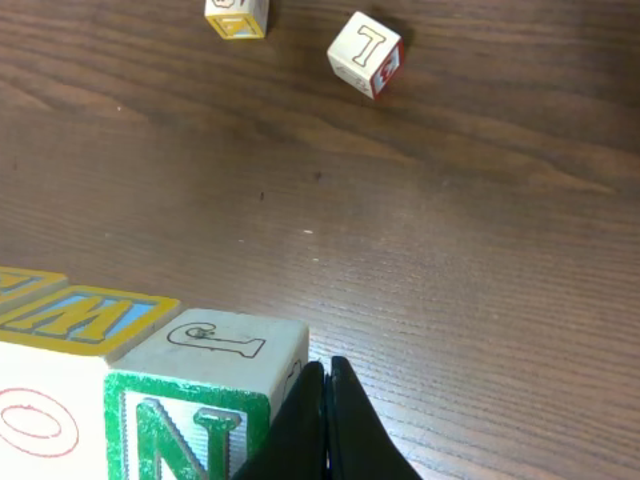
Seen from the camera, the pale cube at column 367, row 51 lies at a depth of 9 in.
